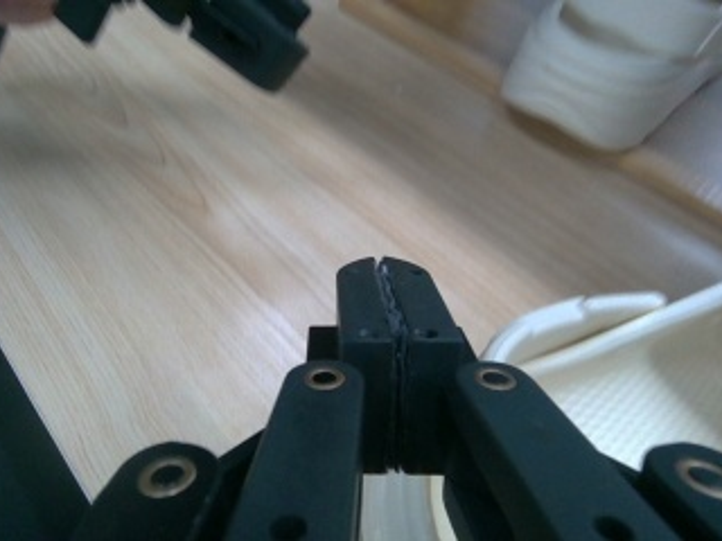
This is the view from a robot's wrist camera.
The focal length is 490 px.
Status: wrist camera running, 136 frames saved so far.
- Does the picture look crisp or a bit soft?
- A bit soft and blurry
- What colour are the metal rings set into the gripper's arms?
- Brassy, bronze-like
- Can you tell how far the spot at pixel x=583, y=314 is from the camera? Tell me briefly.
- 13 cm.
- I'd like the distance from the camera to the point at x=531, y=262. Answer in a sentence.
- That's 24 cm.
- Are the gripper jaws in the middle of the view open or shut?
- The jaws are shut, with their tips pressed together.
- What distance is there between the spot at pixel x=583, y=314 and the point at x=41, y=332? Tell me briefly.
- Close to 19 cm.
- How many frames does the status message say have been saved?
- 136 frames
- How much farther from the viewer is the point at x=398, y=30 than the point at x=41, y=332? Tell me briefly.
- Close to 17 cm.
